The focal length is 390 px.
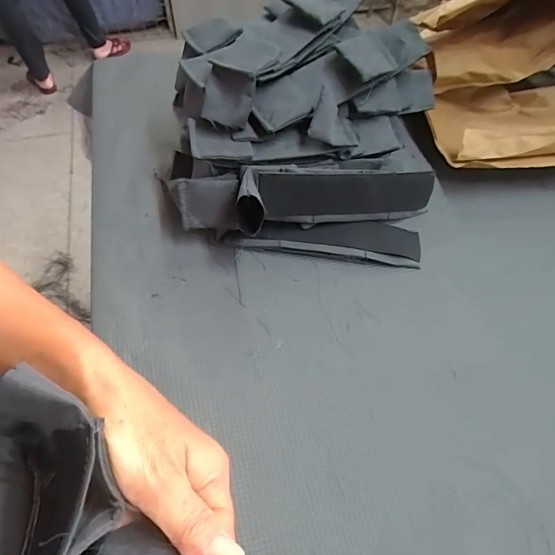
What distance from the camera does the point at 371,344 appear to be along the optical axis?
0.319 m

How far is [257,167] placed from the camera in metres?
0.345

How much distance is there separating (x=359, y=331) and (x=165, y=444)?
188mm

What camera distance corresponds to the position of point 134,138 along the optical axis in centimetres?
47.1

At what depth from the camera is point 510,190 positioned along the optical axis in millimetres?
404

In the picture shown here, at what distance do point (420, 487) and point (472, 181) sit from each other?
30.1cm

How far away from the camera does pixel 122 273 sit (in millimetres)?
353

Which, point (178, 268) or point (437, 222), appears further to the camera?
point (437, 222)

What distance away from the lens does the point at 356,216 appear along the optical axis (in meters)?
0.372

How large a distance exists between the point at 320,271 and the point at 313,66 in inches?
7.47

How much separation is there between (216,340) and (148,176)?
0.726ft

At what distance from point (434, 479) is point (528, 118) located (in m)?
0.454

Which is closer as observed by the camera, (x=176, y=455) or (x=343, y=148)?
(x=176, y=455)

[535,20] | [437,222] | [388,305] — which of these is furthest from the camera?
[535,20]

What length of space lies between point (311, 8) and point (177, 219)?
0.230 m

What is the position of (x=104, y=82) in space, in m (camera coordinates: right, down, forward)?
(-0.238, -0.269, 0.540)

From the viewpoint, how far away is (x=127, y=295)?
340 millimetres

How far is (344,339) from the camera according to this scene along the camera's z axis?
32.0cm

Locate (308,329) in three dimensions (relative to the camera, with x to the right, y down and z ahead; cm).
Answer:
(2.5, 4.3, 32.2)

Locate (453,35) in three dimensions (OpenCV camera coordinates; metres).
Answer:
(0.215, -0.295, 0.479)

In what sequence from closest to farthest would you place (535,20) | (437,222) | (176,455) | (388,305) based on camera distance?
(176,455) → (388,305) → (437,222) → (535,20)

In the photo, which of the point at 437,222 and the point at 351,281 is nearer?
the point at 351,281

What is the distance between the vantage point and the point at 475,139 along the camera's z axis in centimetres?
40.3
